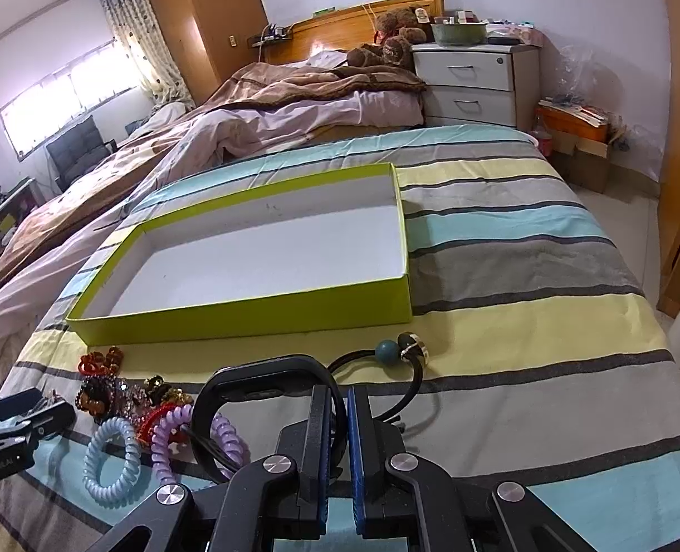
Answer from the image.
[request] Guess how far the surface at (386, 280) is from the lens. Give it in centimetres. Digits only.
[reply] 16.7
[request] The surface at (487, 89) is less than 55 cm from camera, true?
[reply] no
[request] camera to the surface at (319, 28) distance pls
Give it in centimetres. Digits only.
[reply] 173.1
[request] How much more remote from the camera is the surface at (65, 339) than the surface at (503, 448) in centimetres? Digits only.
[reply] 13.6
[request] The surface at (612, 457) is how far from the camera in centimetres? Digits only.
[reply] 9.8
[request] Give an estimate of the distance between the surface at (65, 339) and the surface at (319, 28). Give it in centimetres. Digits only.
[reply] 219.2
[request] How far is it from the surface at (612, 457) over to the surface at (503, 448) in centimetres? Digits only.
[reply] 5.5
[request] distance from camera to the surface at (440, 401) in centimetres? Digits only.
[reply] 14.7
